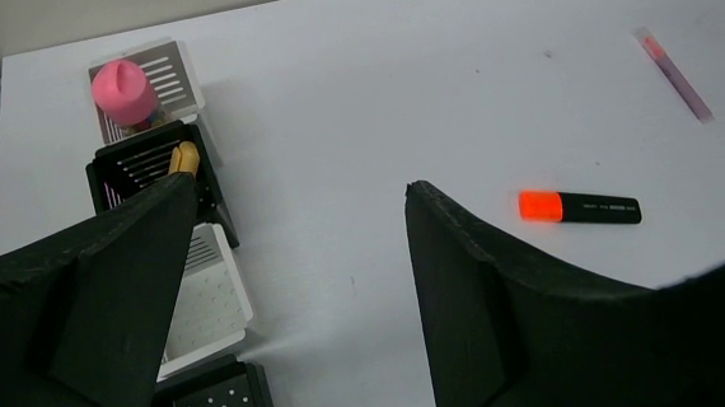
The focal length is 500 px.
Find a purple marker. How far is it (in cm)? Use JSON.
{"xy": [655, 51], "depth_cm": 53.2}
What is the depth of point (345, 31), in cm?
54.8
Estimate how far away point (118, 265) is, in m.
0.095
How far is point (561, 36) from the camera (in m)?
0.543
